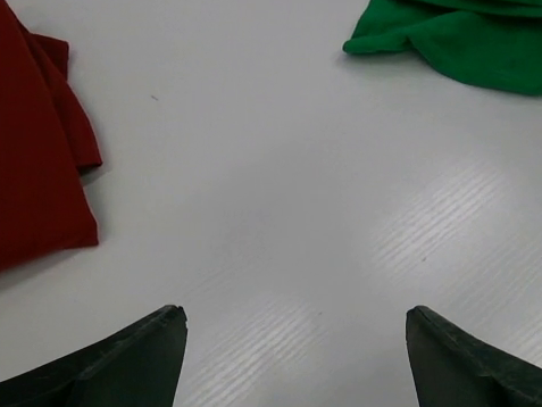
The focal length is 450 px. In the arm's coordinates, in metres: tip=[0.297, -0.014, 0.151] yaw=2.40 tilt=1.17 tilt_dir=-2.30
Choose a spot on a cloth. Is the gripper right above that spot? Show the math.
Cloth: at (520, 39)
Where the gripper would land: (312, 349)
Error right in the picture ≈ 0.158 m
Error up in the picture ≈ 0.225 m
Picture right, in the arm's axes = (cos(yaw), sin(yaw)) = (cos(2.40), sin(2.40)) = (-0.737, 0.675)
Picture up, in the arm's axes = (-sin(yaw), cos(yaw)) = (-0.675, -0.737)
Move = error right × picture right + error up × picture up = 0.158 × (-0.737, 0.675) + 0.225 × (-0.675, -0.737) = (-0.268, -0.059) m
New position = tip + move = (0.297, -0.014) + (-0.268, -0.059) = (0.029, -0.073) m
Length of the move = √((-0.268)² + (-0.059)²) = 0.274 m
Lined up (within 0.02 m)? 0.274 ≥ 0.02, so no
